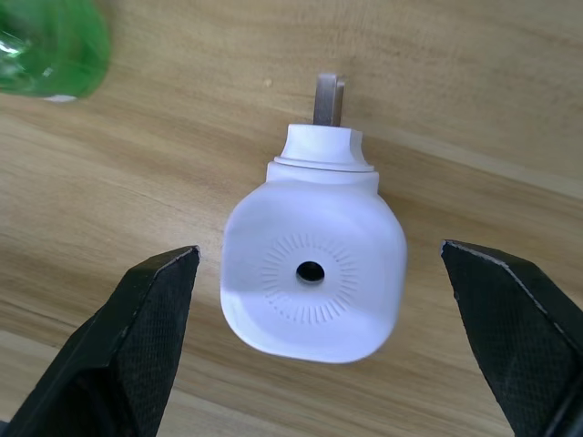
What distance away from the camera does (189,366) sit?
0.157 m

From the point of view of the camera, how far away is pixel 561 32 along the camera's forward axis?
0.112 m

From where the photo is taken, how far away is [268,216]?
0.311 feet

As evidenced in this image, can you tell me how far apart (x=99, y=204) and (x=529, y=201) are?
0.165 meters

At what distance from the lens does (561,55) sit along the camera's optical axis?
11.4 cm

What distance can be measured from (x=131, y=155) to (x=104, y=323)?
0.093 meters

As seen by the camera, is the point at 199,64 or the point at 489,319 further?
the point at 199,64

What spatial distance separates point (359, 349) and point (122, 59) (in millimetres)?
130

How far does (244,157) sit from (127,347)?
0.087 m

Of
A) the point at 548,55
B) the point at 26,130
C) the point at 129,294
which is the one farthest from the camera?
the point at 26,130

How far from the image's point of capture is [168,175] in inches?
5.48

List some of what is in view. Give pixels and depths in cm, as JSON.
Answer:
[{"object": "small white rounded plastic heater", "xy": [311, 276], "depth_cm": 9.9}]

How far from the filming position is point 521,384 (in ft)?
0.224

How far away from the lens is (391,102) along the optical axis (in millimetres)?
124

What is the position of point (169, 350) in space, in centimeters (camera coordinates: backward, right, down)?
(-7.9, -2.7, 2.9)

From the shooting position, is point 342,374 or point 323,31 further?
point 342,374

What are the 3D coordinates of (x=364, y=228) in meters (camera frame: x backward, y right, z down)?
(-0.092, 0.019, 0.002)

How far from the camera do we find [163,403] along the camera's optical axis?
74mm
